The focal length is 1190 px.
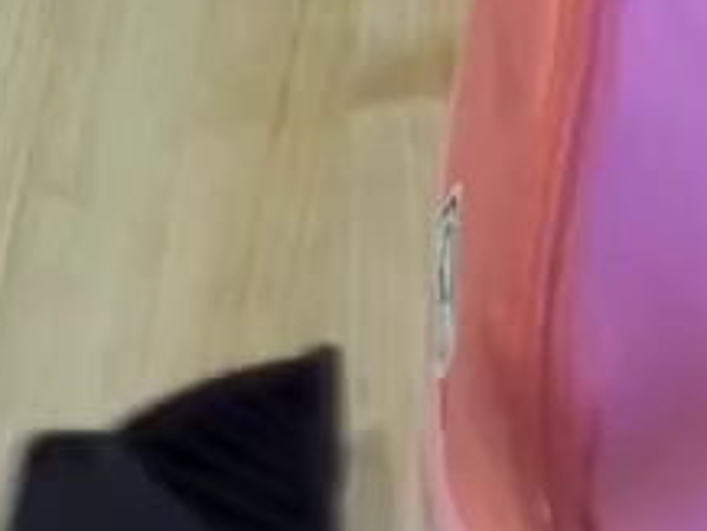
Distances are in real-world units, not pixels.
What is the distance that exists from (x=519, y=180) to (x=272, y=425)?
0.268 feet

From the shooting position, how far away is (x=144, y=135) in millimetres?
329

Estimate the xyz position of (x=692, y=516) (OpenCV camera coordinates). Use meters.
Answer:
(0.064, 0.047, 0.225)

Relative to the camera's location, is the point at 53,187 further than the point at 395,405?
Yes

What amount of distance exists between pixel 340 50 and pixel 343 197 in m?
0.044

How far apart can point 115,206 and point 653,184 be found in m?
0.161

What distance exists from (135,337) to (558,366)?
142 mm

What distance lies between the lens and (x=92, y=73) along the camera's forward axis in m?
0.341

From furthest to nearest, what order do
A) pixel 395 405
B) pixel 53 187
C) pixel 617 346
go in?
pixel 53 187 > pixel 395 405 > pixel 617 346

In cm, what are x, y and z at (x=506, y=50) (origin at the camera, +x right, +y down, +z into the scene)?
(2.9, -4.1, 23.0)

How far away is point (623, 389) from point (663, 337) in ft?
0.046

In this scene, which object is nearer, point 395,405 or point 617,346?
point 617,346

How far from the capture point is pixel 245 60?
1.087ft

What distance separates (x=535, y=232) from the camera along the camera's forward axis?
202 mm

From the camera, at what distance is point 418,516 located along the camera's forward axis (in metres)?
0.274

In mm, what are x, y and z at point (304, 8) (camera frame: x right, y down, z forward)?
(-14, -72, 334)

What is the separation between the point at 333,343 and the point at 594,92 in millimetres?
106

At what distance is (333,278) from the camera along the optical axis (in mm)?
301

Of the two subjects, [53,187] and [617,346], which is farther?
[53,187]

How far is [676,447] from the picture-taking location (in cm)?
21.7

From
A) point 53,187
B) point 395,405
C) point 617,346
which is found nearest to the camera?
point 617,346

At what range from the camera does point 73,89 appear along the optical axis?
1.116 feet

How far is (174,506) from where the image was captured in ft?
0.445
